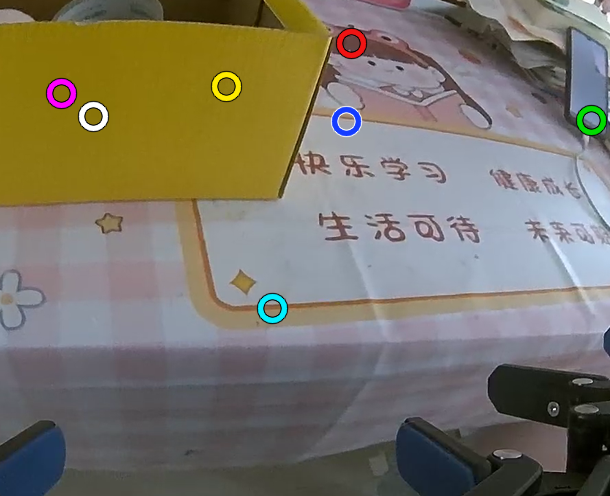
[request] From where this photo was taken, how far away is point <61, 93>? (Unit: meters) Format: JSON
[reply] {"value_m": 0.226}
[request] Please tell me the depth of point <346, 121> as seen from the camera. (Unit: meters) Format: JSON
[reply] {"value_m": 0.435}
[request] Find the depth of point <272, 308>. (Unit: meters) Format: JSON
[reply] {"value_m": 0.277}
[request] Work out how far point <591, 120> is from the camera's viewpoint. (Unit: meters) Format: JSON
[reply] {"value_m": 0.613}
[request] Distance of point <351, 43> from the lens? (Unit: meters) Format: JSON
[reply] {"value_m": 0.570}
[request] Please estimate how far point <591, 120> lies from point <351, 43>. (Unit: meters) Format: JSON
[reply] {"value_m": 0.346}
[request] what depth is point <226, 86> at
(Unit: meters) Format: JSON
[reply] {"value_m": 0.257}
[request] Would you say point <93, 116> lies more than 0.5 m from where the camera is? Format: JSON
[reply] {"value": false}
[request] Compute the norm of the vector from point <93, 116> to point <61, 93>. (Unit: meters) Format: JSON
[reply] {"value_m": 0.022}
